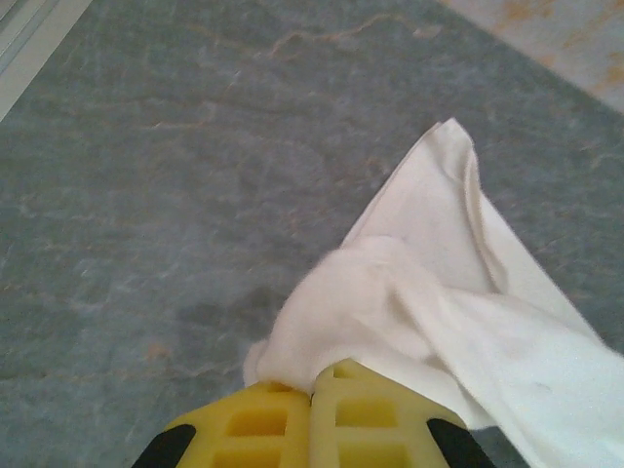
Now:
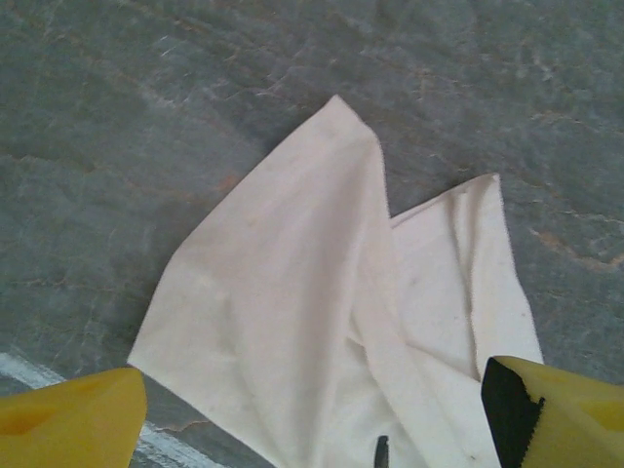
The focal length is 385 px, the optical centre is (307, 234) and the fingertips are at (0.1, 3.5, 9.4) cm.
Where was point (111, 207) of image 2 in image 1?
[64, 399]
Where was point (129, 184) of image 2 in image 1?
[75, 377]
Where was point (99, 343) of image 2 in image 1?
out of view
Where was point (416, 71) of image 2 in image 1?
[285, 215]
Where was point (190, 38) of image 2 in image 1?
[101, 255]
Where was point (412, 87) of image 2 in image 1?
[284, 227]
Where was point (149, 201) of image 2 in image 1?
[92, 385]
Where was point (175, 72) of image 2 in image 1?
[95, 282]
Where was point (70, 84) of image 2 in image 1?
[19, 318]
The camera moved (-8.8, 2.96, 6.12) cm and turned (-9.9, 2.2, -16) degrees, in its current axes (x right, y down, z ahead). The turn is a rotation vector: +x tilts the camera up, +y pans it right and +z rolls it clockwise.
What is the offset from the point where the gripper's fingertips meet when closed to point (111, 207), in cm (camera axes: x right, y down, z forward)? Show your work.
Same point in image 1: (64, 399)
Lens distortion: small
Corrected for the turn = (64, 399) rotated by (9.9, -2.2, 16) degrees = (27, 257)
Parallax in x = 27 - 111 = -84 px
Pixels from centre = 27 - 307 = -280 px
Depth = (focal length * move right - pixels from centre * move ahead) / parallax = (385 * (-8.8) - (-280) * 6.12) / (-84) = (-3388 - (-1713.6)) / (-84) = -1674.4 / (-84) = 19.9 cm
Right of the camera: about -10.2 cm
Down from the camera: about -1.5 cm
Offset = (right, down, depth) - fingertips = (-10.2, -1.5, 19.9) - (0.1, 3.5, 9.4) = (-10.3, -5.0, 10.5) cm
Between the fingers? no
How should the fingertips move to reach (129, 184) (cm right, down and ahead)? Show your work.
Same point in image 1: (75, 377)
Lens distortion: small
Corrected for the turn = (75, 377) rotated by (9.9, -2.2, 16) degrees = (41, 239)
Parallax in x = 41 - 129 = -88 px
Pixels from centre = 41 - 307 = -266 px
Depth = (focal length * move right - pixels from centre * move ahead) / parallax = (385 * (-8.8) - (-266) * 6.12) / (-88) = (-3388 - (-1627.92)) / (-88) = -1760.08 / (-88) = 20.0 cm
Right of the camera = (x - centre x) * depth / focal length = (129 - 307) * 20.0 / 385 = -9.2 cm
Down from the camera = (y - centre y) * depth / focal length = (184 - 234) * 20.0 / 385 = -2.6 cm
Offset = (right, down, depth) - fingertips = (-9.2, -2.6, 20.0) - (0.1, 3.5, 9.4) = (-9.3, -6.1, 10.6) cm
Between the fingers? no
